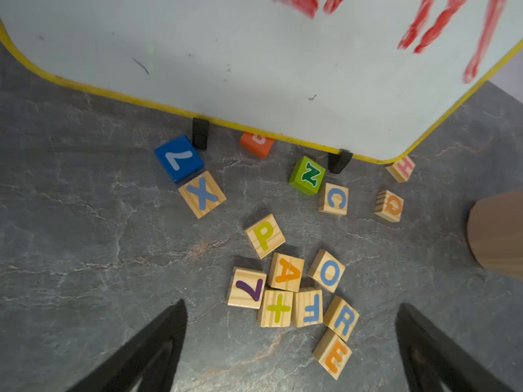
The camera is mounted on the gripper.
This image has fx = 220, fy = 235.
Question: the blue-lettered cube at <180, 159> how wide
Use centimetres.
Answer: 2.8

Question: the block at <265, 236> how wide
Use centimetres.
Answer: 3.0

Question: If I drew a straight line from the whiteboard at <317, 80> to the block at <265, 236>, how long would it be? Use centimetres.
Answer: 13.7

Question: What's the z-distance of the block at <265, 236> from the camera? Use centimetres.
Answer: 20.9

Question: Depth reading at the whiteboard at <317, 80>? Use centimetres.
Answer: 18.5

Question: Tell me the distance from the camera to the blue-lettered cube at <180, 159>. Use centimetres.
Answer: 18.9

